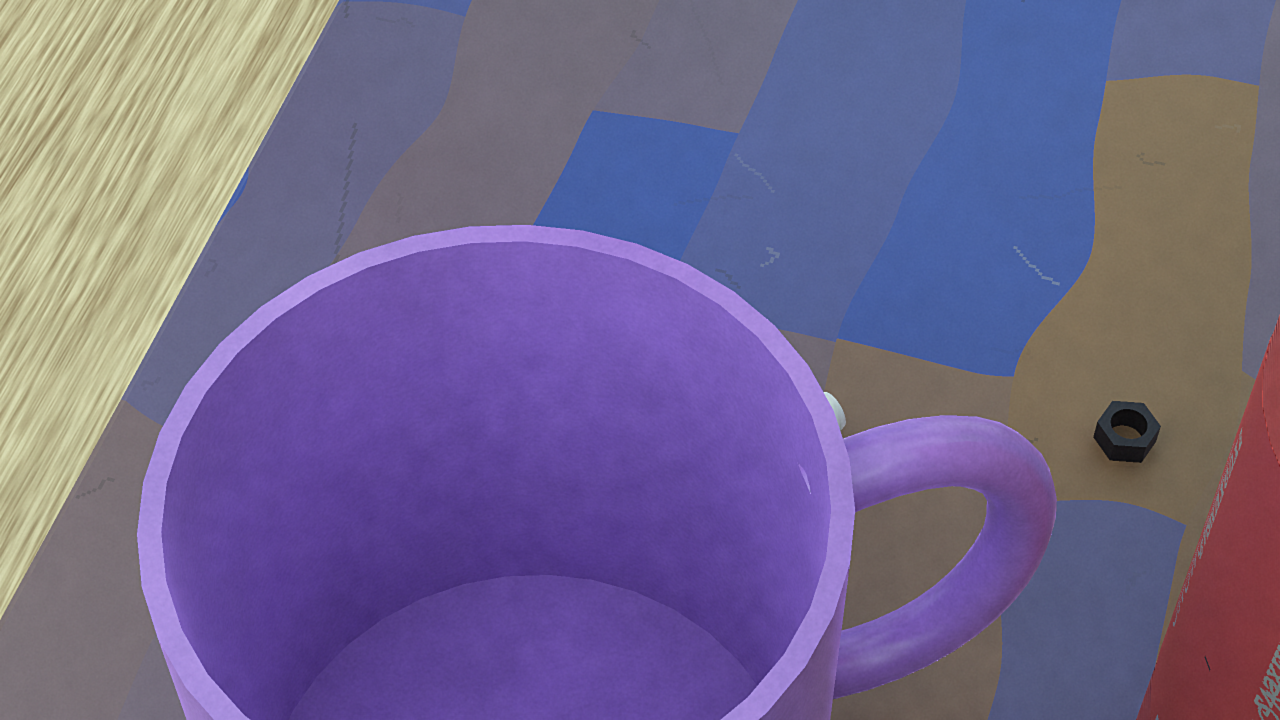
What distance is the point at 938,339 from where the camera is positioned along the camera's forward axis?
41.3 centimetres

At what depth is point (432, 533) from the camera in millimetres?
362

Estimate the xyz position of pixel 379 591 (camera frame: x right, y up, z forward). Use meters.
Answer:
(-0.043, -0.038, 0.367)

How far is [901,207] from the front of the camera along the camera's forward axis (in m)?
0.432

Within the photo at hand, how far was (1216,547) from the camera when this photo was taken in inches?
11.14

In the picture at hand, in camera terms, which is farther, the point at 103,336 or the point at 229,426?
the point at 103,336

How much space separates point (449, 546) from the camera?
36.7 cm

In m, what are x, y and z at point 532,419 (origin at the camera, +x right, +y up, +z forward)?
(-0.016, -0.009, 0.342)

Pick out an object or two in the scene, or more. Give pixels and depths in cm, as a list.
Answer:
- mug (543, 500): 36.0 cm

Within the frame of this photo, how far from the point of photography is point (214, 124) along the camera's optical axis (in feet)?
4.697

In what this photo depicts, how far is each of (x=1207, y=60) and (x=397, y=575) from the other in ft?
0.666

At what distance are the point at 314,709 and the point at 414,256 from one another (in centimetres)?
9.2

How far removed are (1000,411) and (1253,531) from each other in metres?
0.136

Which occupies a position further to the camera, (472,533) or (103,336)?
(103,336)

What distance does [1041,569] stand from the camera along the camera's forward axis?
1.256 feet

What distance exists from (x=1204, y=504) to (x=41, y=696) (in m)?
0.200

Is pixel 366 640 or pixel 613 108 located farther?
pixel 613 108

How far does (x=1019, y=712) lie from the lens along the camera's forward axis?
1.202 ft
